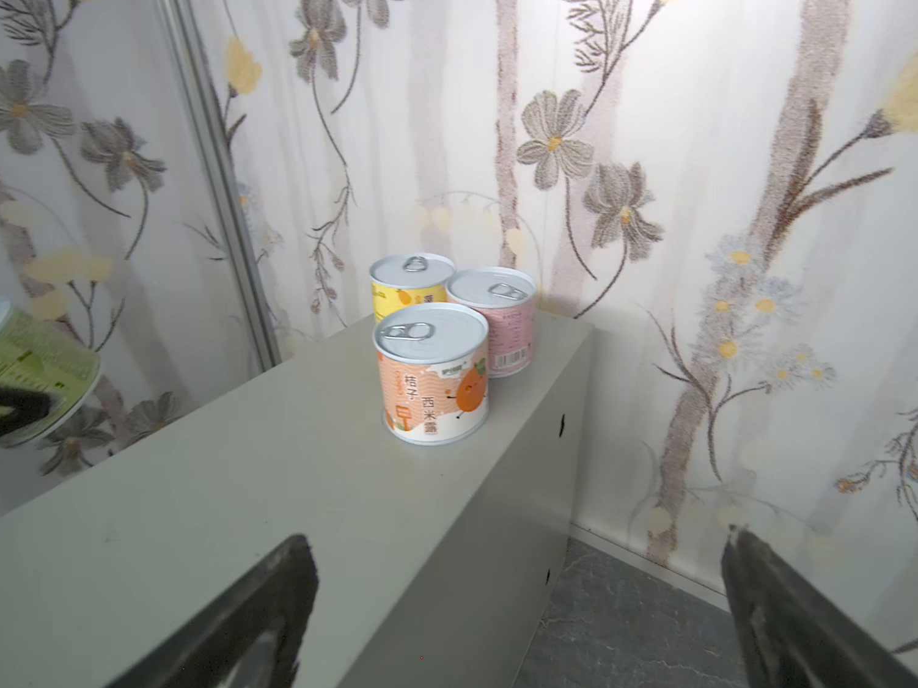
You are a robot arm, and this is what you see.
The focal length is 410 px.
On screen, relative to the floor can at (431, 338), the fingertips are lower.
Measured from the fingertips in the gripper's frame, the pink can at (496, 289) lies 1 centimeter left, 4 centimeters down and 25 centimeters forward.
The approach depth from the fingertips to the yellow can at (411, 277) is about 27 centimeters.
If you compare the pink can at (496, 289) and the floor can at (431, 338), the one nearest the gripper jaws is the floor can.
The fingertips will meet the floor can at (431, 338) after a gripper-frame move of 5 centimeters left, 4 centimeters down and 18 centimeters forward.
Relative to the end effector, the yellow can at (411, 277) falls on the left.
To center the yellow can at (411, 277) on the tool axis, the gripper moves 9 centimeters left and 4 centimeters down.
